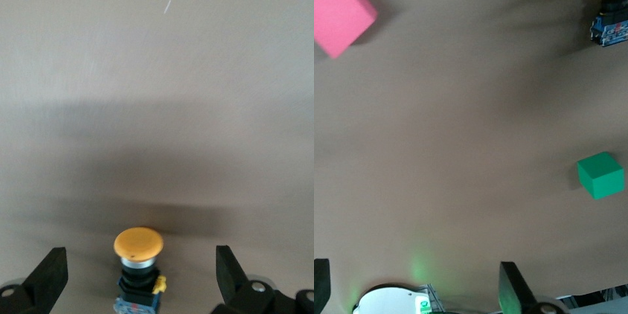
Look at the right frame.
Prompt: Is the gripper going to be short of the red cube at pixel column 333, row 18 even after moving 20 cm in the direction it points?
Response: No.

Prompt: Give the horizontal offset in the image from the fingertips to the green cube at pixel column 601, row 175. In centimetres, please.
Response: 28 cm right or so.

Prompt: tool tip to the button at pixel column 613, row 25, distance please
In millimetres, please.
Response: Looks like 367 mm.

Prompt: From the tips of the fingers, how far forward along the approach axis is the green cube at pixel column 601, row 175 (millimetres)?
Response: 293 mm in the pointing direction.

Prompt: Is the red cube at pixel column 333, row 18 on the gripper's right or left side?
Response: left

